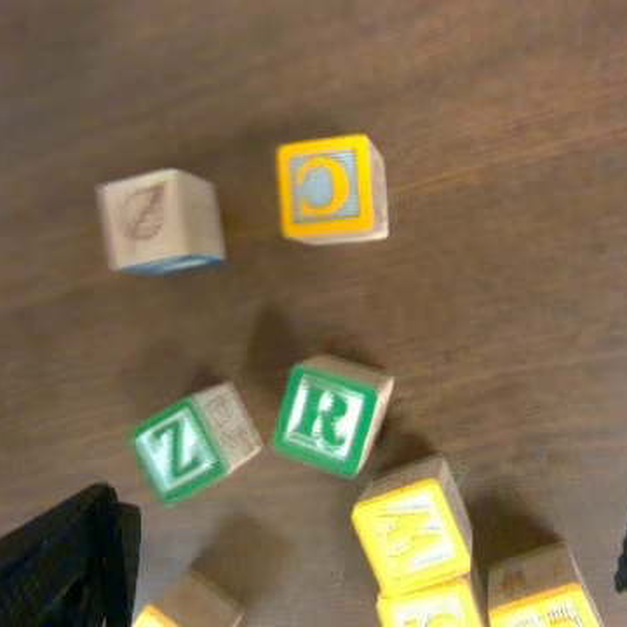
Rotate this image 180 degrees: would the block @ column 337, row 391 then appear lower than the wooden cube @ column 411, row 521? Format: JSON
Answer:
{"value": "yes"}
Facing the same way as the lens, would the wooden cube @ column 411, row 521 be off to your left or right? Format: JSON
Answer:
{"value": "right"}
